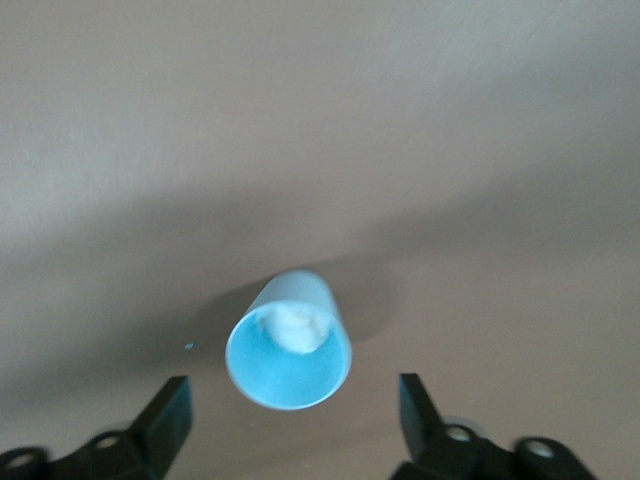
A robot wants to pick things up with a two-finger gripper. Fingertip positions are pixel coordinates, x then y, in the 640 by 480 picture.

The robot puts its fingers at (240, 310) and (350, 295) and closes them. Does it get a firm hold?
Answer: Yes

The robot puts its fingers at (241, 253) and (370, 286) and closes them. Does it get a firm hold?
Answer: No

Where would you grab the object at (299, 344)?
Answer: [[237, 299], [350, 314]]

